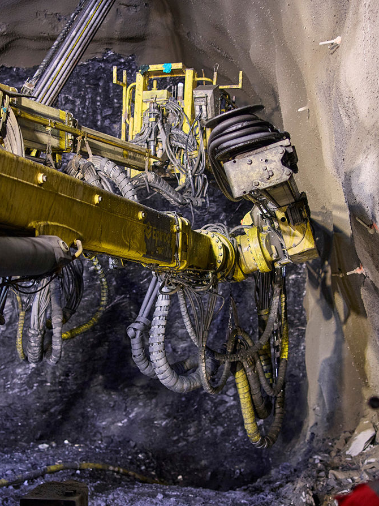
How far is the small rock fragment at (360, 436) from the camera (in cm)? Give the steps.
Edge pixels: (372, 423), (348, 456)
Physical span: about 32.3 cm
Apparent span = sqrt((372 - 348)^2 + (456 - 423)^2) = 41 px
Focal length: about 570 px
Distance from the camera = focal length * physical span / apparent span = 570 * 32.3 / 41 = 449.0 cm
